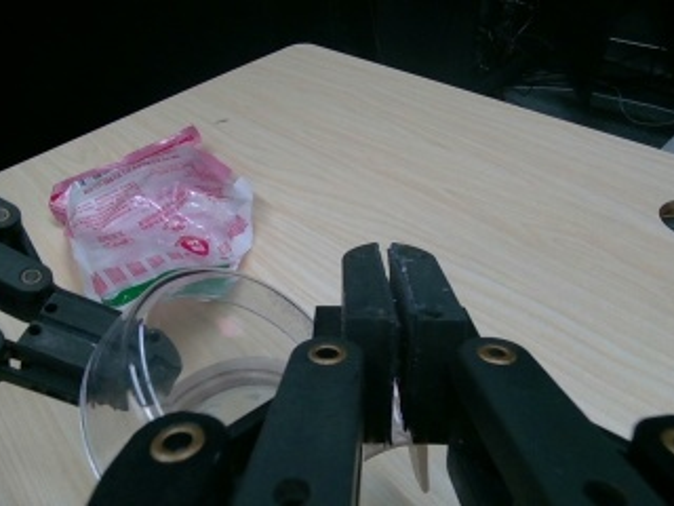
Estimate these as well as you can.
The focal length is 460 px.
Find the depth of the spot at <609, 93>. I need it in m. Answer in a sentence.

Relative to the camera, the spot at <609, 93> sits at a depth of 1.710 m.

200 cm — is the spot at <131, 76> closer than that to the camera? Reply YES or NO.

YES.

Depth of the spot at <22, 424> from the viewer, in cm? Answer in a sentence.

In camera coordinates, the spot at <22, 424> has a depth of 27.2 cm.

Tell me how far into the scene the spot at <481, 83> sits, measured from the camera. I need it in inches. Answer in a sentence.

In this image, the depth of the spot at <481, 83> is roughly 66.1 in.

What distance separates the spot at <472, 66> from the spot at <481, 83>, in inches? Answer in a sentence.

The segment joining the spot at <472, 66> and the spot at <481, 83> has a length of 4.6 in.

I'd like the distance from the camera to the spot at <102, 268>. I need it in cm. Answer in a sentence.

The distance from the camera to the spot at <102, 268> is 30.1 cm.

